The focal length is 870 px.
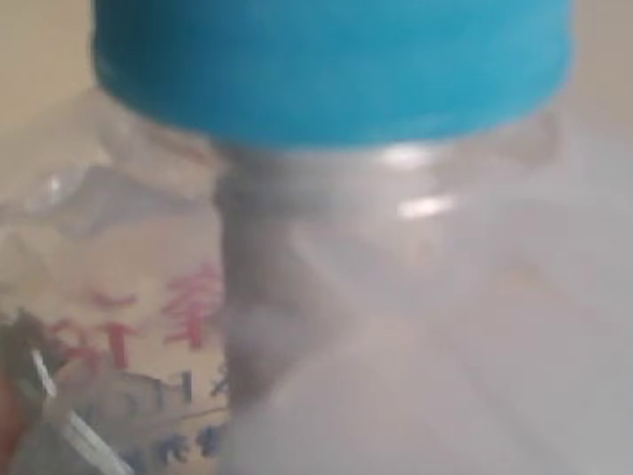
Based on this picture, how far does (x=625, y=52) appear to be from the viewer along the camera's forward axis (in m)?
0.387

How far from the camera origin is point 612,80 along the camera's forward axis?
0.395 metres

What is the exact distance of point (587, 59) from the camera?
40.0 centimetres

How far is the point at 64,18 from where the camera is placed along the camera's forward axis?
1.530ft

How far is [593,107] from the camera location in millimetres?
406

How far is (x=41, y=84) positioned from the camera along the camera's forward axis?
1.364 ft
